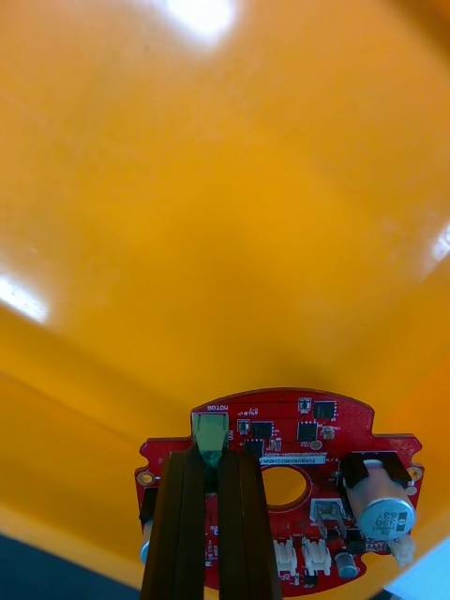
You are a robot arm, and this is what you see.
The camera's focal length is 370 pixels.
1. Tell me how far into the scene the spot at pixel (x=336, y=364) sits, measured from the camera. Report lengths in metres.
0.208 m
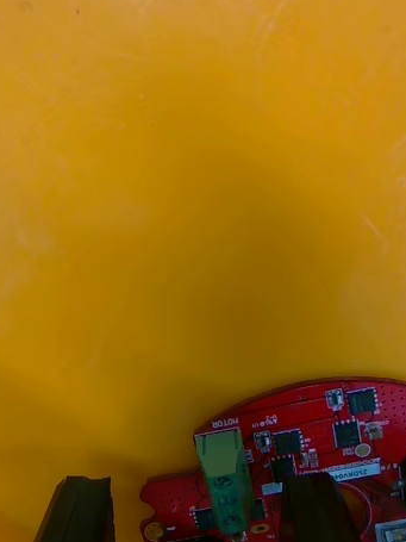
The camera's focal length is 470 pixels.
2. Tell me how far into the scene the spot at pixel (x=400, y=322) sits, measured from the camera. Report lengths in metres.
0.101 m
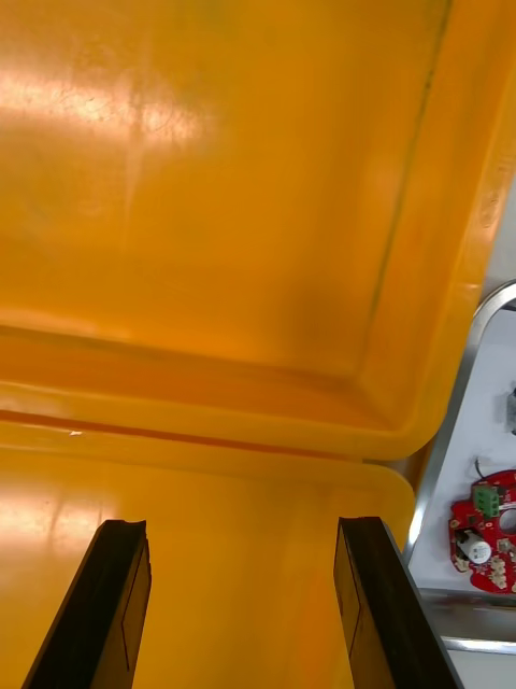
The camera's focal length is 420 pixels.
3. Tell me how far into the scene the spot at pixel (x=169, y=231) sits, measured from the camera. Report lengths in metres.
0.237 m
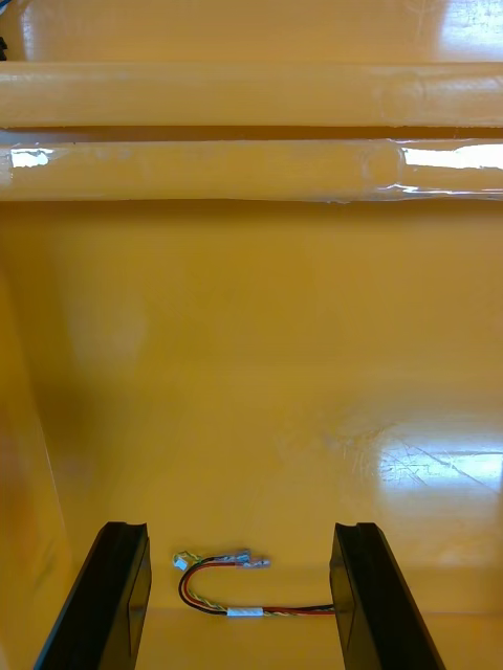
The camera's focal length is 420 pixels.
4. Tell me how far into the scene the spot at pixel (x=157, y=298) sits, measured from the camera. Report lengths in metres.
0.195 m
